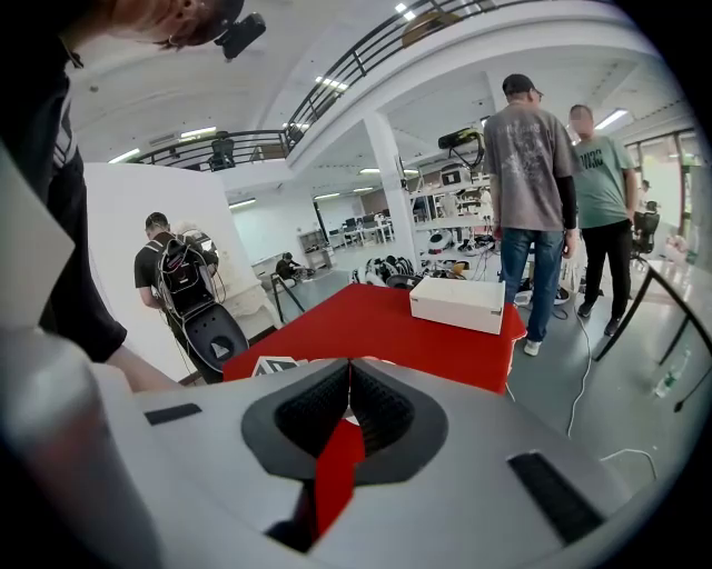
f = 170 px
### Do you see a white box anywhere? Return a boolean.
true

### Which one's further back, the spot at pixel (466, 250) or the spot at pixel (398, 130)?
the spot at pixel (398, 130)

